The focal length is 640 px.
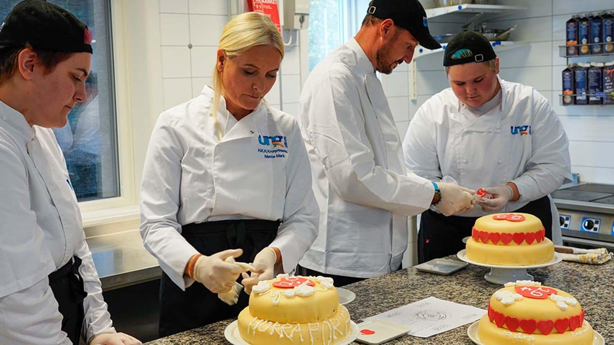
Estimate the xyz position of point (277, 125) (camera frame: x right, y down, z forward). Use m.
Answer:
(-0.08, -0.13, 1.73)

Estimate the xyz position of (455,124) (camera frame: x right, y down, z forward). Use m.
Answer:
(0.56, -0.18, 2.43)

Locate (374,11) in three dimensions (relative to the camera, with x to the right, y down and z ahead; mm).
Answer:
(216, -513, 2035)

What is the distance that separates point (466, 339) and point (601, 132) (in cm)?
278

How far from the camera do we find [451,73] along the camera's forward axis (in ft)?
7.70

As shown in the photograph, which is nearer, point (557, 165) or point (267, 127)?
point (267, 127)

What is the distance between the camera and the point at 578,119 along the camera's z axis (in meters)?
3.79

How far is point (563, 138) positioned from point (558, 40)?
165 cm

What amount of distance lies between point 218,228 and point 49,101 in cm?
53

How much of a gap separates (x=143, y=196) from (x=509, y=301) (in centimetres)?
91

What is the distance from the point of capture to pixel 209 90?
173 cm

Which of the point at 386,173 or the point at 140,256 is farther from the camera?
the point at 140,256

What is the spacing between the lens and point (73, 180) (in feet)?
9.60

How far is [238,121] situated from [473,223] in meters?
1.07

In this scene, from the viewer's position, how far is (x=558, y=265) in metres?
1.93

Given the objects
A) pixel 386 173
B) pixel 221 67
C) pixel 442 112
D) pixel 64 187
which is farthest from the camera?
pixel 442 112

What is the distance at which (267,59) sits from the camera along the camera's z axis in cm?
161

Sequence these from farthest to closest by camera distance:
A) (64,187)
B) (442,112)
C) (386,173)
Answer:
(442,112), (386,173), (64,187)

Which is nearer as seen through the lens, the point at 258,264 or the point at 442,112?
the point at 258,264

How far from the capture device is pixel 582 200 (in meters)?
3.20

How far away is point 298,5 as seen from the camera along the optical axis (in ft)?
10.2

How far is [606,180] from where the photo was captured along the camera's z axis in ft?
12.1

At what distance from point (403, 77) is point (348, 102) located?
84.7 inches
